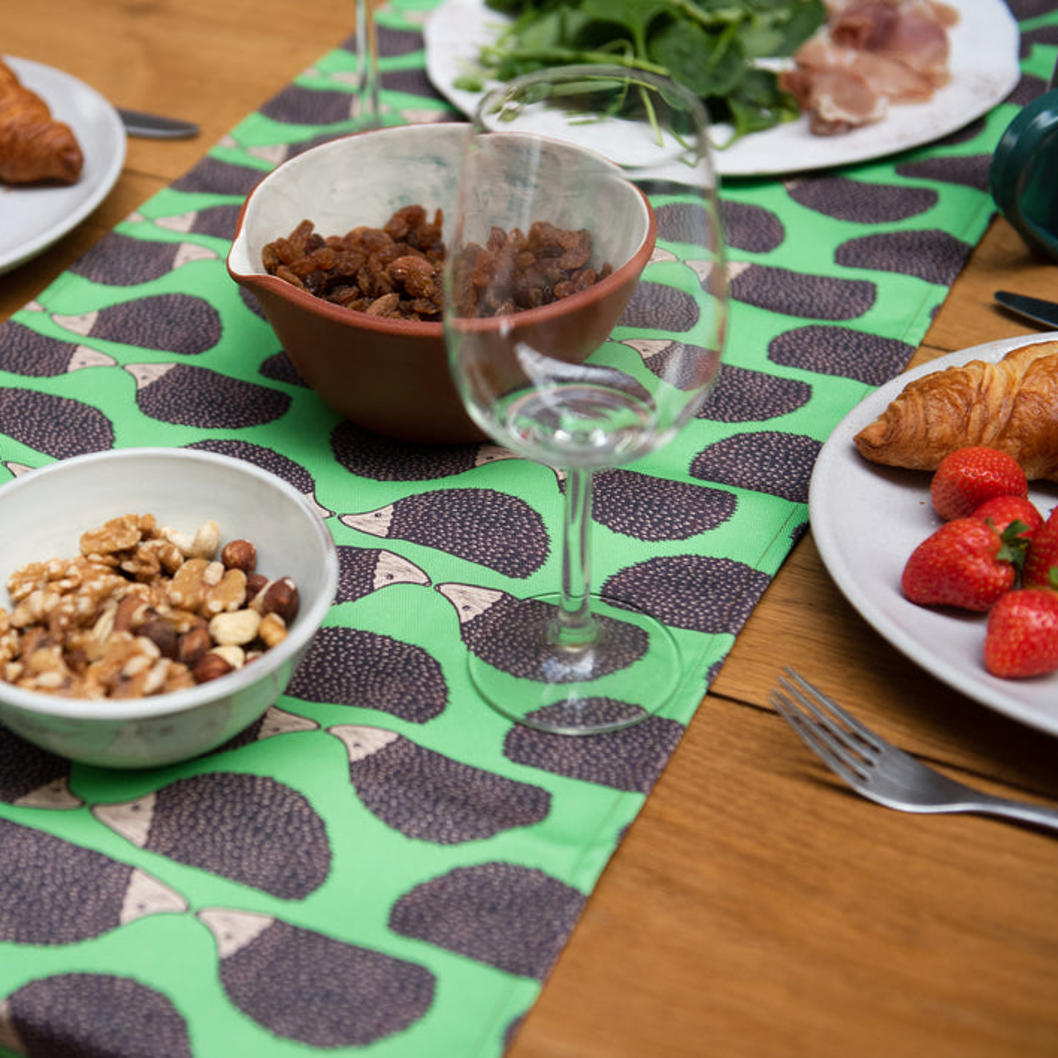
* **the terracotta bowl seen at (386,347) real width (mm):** 139
